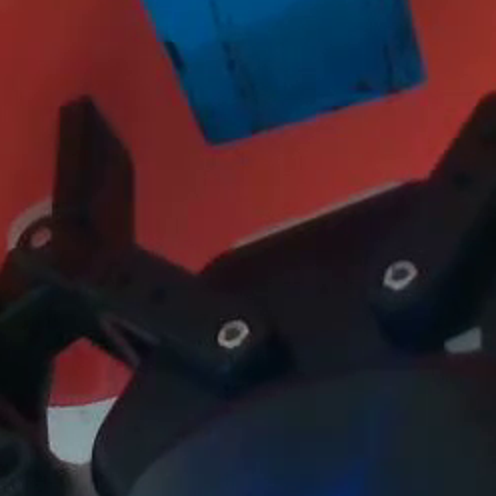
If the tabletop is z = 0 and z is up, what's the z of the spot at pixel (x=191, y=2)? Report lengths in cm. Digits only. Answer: 5.7
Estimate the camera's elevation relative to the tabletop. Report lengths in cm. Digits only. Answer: 24.4
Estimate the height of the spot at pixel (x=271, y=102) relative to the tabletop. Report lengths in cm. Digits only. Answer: 5.7
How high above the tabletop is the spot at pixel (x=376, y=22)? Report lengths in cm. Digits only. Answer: 5.8
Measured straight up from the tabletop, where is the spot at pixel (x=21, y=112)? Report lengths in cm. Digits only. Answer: 0.0
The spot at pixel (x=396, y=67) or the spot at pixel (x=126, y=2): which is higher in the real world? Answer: spot at pixel (x=396, y=67)
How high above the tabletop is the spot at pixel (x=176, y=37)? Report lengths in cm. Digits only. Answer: 5.7
